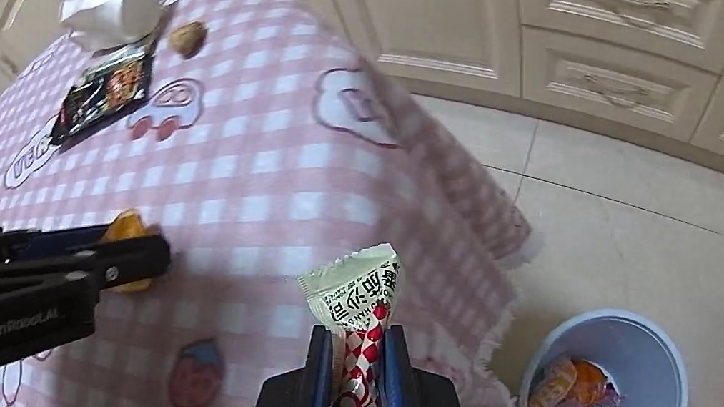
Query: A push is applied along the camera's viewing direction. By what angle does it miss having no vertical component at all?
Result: 57°.
